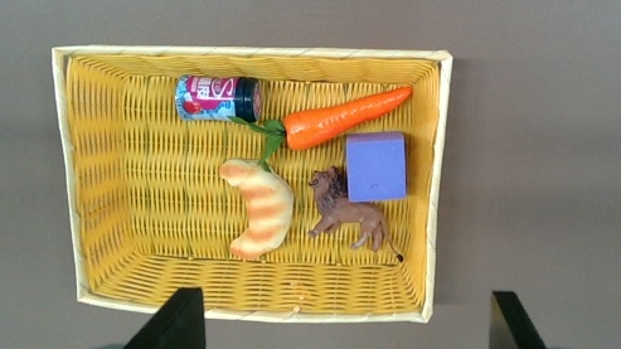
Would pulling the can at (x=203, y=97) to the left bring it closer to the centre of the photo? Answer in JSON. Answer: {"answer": "no"}
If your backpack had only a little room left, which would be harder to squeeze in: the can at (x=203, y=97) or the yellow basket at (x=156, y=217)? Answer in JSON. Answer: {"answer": "the yellow basket"}
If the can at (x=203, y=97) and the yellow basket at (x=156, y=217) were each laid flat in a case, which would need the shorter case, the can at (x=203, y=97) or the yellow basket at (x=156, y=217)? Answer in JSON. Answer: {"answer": "the can"}
